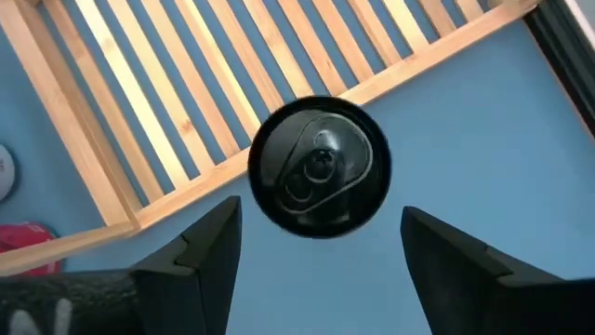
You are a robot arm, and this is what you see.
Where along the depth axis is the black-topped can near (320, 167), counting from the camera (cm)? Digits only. 11.6
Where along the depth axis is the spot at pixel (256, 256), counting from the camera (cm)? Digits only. 26.9
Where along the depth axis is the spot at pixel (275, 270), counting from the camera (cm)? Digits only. 26.8
